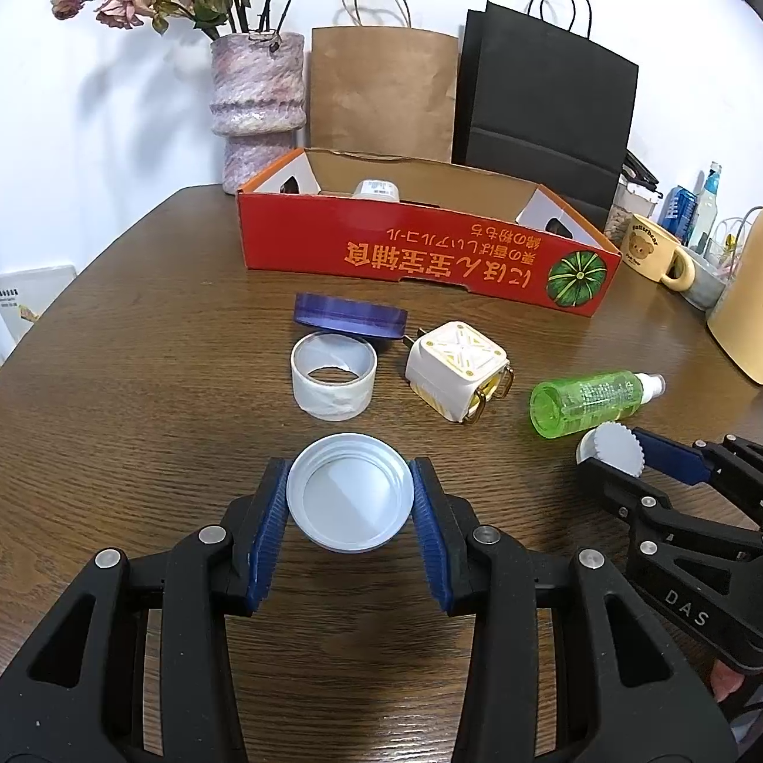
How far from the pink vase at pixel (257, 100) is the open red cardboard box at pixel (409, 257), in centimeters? Just about 29.3 centimeters.
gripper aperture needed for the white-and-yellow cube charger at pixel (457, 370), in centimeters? The white-and-yellow cube charger at pixel (457, 370): about 5.1 centimeters.
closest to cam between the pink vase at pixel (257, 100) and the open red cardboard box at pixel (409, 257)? The open red cardboard box is nearer the lens.
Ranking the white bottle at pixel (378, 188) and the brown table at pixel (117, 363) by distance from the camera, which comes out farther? The white bottle lies farther out.
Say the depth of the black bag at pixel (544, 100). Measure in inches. The depth is 12.5 inches.
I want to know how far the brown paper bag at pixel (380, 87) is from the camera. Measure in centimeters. Around 37.0 centimeters.
